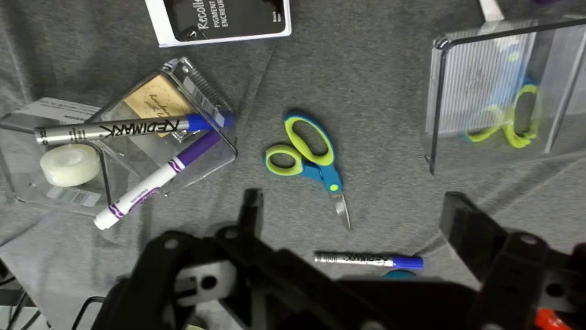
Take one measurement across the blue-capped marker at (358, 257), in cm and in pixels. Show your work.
Real size ≈ 16.9 cm
Edges: (313, 254), (423, 263)
Size in the image = √((423 - 313)² + (263 - 254)²) = 110 px
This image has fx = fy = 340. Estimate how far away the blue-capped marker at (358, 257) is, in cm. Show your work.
Depth = focal length · real size / size in the image = 340 · 16.9 / 110 = 52.2 cm
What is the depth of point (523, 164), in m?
0.40
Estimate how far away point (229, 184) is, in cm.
43.3
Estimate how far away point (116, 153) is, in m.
0.31
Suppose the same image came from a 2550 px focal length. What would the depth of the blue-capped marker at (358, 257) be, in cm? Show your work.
Depth = focal length · real size / size in the image = 2550 · 16.9 / 110 = 391.8 cm
